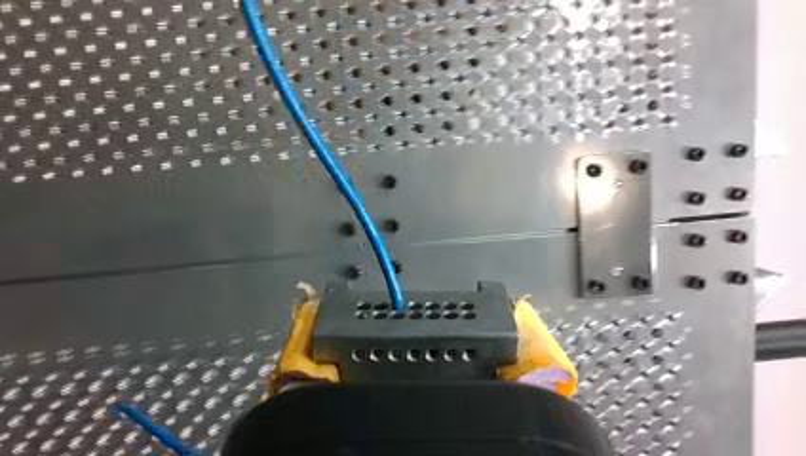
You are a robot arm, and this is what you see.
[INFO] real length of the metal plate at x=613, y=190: 10 centimeters
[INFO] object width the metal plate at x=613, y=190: 5 centimeters
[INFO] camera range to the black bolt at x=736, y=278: 41 centimeters
